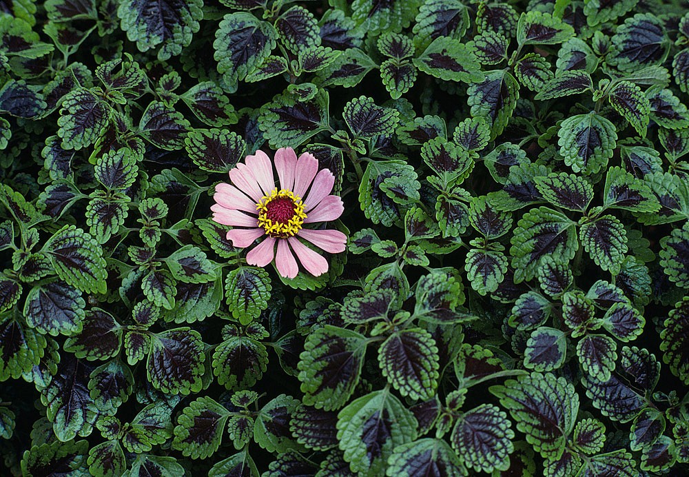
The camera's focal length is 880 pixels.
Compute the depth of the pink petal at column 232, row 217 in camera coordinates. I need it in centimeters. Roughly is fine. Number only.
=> 39
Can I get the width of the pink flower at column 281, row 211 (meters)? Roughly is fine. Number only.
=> 0.06
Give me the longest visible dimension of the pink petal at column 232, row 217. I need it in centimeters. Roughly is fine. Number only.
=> 2
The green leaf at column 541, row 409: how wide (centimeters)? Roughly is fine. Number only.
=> 3
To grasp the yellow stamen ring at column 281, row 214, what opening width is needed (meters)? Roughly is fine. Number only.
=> 0.02
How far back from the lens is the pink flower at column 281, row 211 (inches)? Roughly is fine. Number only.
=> 16
